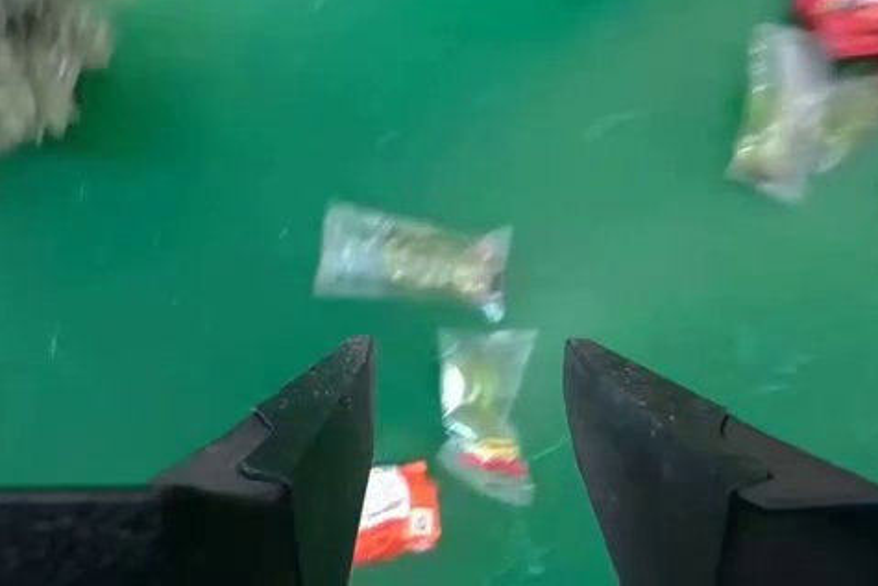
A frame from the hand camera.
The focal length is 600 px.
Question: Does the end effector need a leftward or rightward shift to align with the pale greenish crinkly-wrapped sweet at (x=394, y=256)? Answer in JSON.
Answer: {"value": "left"}

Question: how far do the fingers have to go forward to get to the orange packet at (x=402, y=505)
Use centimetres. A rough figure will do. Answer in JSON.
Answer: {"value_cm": 8}

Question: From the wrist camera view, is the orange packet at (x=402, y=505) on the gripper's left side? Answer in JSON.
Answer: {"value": true}

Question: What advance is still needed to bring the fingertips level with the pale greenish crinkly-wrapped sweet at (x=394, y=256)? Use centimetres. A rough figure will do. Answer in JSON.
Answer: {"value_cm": 14}

